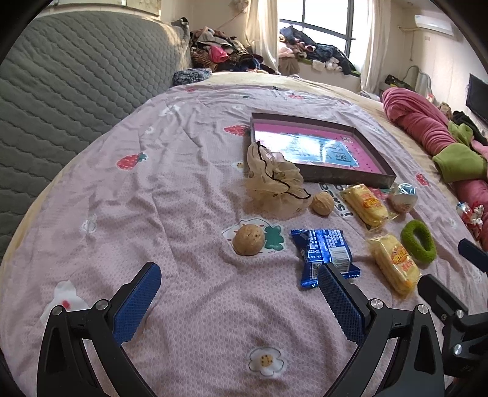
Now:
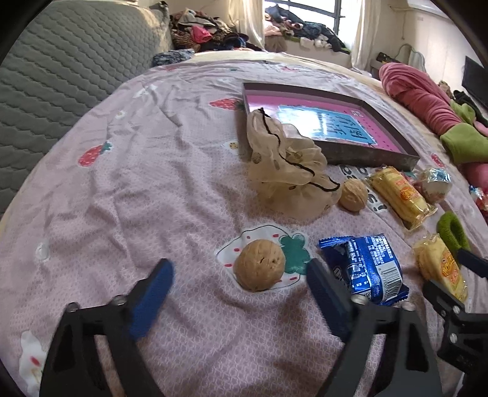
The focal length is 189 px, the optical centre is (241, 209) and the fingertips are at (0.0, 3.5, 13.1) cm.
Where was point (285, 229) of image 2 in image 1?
[268, 222]
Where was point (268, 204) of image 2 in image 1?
[259, 206]
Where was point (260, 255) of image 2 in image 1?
[248, 231]
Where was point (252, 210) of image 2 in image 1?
[248, 208]
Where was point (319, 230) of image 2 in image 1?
[292, 224]
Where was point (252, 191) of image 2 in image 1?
[249, 197]
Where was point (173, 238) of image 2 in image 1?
[195, 221]
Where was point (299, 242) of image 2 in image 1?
[276, 230]
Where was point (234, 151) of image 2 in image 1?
[239, 170]
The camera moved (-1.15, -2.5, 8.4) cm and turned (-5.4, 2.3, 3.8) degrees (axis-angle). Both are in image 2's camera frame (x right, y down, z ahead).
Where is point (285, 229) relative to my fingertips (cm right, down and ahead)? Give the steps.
Match in image 1: (268, 222)
Lens distortion: small
Without the rotation = (268, 222) rotated by (5.4, -2.3, -3.8) degrees = (260, 203)
Parallax in y = 203 - 229 = -26 px
Pixels from centre = 203 - 209 = -6 px
Depth = (focal length * move down - pixels from centre * move ahead) / parallax = (189 * (-2.5) - (-6) * 8.4) / (-26) = (-472.5 - (-50.4)) / (-26) = -422.1 / (-26) = 16.2 cm
Right of the camera = (x - centre x) * depth / focal length = (285 - 241) * 16.2 / 189 = 3.8 cm
Down from the camera = (y - centre y) * depth / focal length = (229 - 209) * 16.2 / 189 = 1.7 cm
From the fingertips = (right, down, depth) - fingertips = (3.8, 1.7, 16.2) - (0.0, 3.5, 13.1) = (3.8, -1.8, 3.1) cm
Between the fingers? no
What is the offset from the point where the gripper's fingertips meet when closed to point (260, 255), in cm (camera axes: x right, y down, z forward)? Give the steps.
Match in image 1: (248, 231)
Lens distortion: small
Without the rotation = (248, 231) rotated by (5.4, -2.3, -3.8) degrees = (241, 213)
Parallax in y = 213 - 255 = -42 px
Pixels from centre = 213 - 209 = 4 px
Depth = (focal length * move down - pixels from centre * move ahead) / parallax = (189 * (-2.5) - 4 * 8.4) / (-42) = (-472.5 - 33.6) / (-42) = -506.1 / (-42) = 12.1 cm
Right of the camera = (x - centre x) * depth / focal length = (260 - 241) * 12.1 / 189 = 1.2 cm
Down from the camera = (y - centre y) * depth / focal length = (255 - 209) * 12.1 / 189 = 2.9 cm
From the fingertips = (right, down, depth) - fingertips = (1.2, 2.9, 12.1) - (0.0, 3.5, 13.1) = (1.2, -0.6, -1.0) cm
Between the fingers? yes
